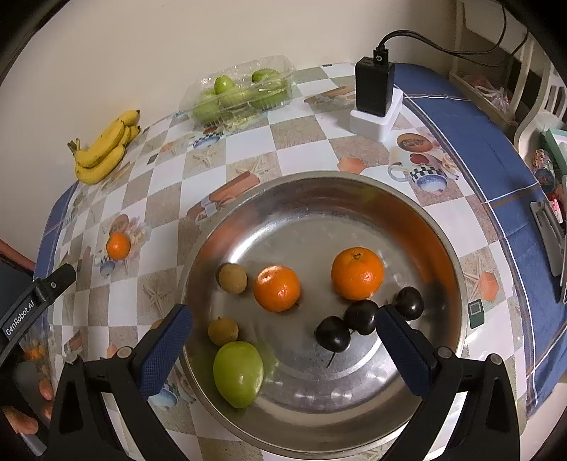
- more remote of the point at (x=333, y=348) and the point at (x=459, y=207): the point at (x=459, y=207)
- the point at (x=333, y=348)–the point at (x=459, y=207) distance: 0.196 m
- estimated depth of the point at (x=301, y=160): 0.240 m
